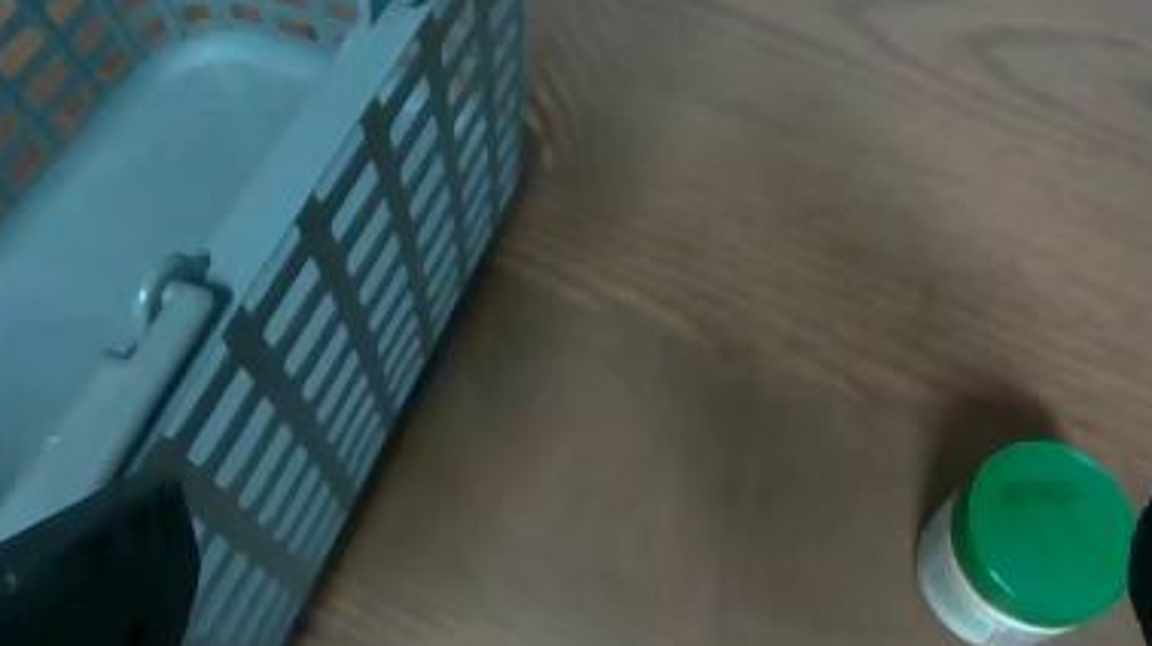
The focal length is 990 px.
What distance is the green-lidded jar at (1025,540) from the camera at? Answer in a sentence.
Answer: The depth of the green-lidded jar at (1025,540) is 37.2 centimeters.
